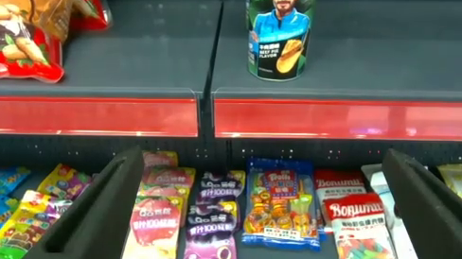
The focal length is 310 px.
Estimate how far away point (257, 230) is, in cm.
63.0
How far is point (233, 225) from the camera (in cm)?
65.4
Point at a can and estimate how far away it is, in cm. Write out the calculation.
Pixel: (278, 15)
Edges: (249, 39), (309, 39)
Span in the image = 309 − 249 = 60 px
Physical span ≈ 6.0 cm
Depth = focal length × physical span ÷ span in the image = 310 × 6.0 ÷ 60 = 31.0 cm
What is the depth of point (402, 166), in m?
0.11
